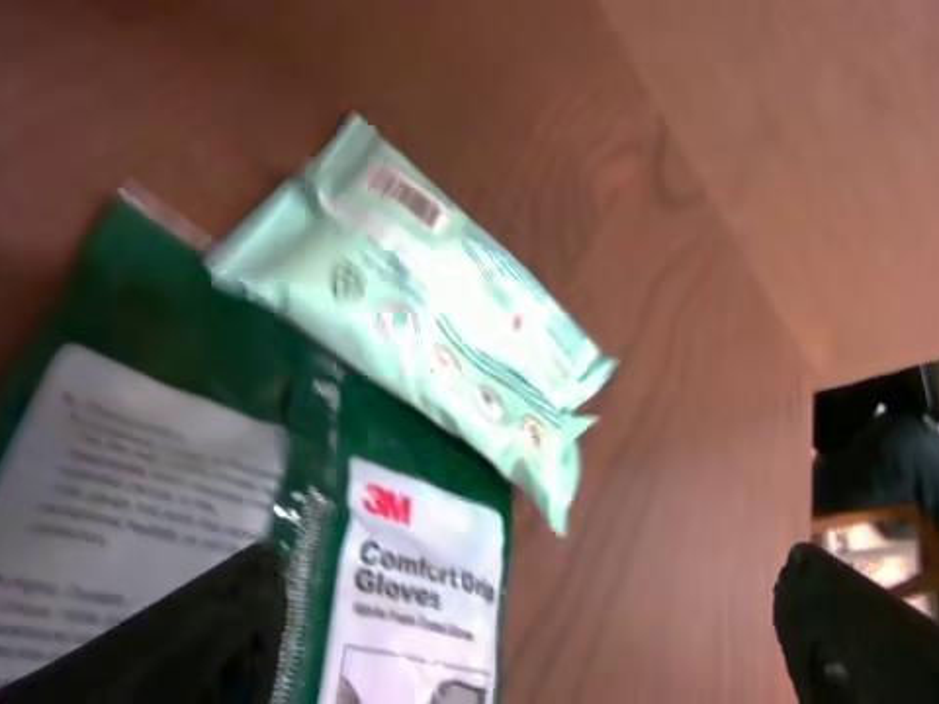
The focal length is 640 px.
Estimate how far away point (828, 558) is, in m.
0.084
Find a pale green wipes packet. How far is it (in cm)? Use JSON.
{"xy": [357, 251], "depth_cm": 19.1}
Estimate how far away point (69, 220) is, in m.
0.143
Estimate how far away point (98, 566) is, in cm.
12.3
